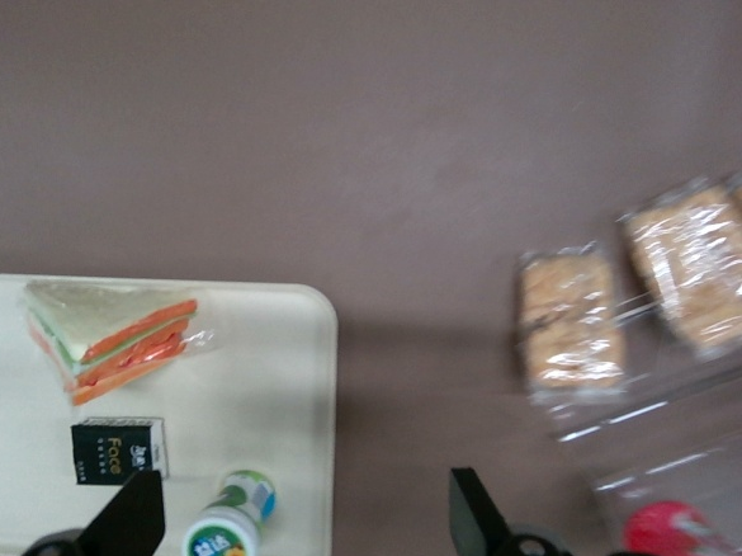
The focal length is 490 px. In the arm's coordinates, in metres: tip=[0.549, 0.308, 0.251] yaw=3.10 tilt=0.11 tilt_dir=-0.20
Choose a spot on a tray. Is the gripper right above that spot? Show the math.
Tray: at (247, 403)
Where the gripper would land: (364, 333)
Offset right in the picture: about -0.103 m
Offset up in the picture: about -0.061 m
Picture right, in the arm's axes = (cos(yaw), sin(yaw)) = (cos(3.10), sin(3.10)) = (-0.999, 0.042)
Picture up, in the arm's axes = (-sin(yaw), cos(yaw)) = (-0.042, -0.999)
Move = offset right * picture right + offset up * picture up = -0.103 * (-0.999, 0.042) + (-0.061) * (-0.042, -0.999) = (0.105, 0.057) m
Goal = tip + move = (0.549, 0.308) + (0.105, 0.057) = (0.654, 0.365) m
Length of the move = sqrt(0.105^2 + 0.057^2) = 0.119 m
Lined up (within 0.02 m)? 0.119 >= 0.02, so no
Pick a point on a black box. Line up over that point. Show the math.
Black box: at (114, 447)
Where the gripper would land: (364, 333)
Offset right in the picture: about -0.210 m
Offset up in the picture: about -0.092 m
Picture right, in the arm's axes = (cos(yaw), sin(yaw)) = (cos(3.10), sin(3.10)) = (-0.999, 0.042)
Picture up, in the arm's axes = (-sin(yaw), cos(yaw)) = (-0.042, -0.999)
Move = offset right * picture right + offset up * picture up = -0.210 * (-0.999, 0.042) + (-0.092) * (-0.042, -0.999) = (0.214, 0.083) m
Goal = tip + move = (0.549, 0.308) + (0.214, 0.083) = (0.763, 0.391) m
Length of the move = sqrt(0.214^2 + 0.083^2) = 0.230 m
Lined up before the move (within 0.02 m)? 0.230 >= 0.02, so no
